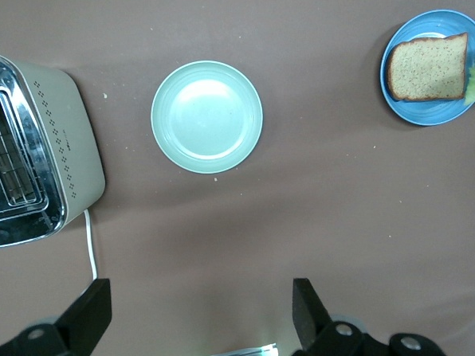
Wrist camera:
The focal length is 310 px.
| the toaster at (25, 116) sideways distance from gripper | Left by 23.8 centimetres |
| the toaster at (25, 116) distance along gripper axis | 23.2 centimetres |
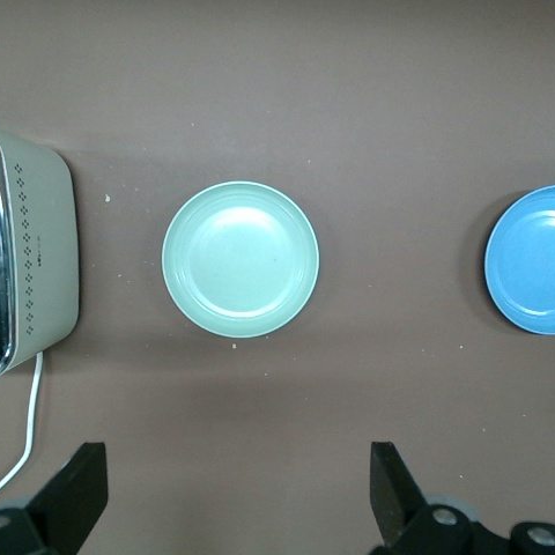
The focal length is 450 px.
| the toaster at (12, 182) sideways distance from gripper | Left by 23.0 centimetres |
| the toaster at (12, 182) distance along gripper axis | 26.4 centimetres |
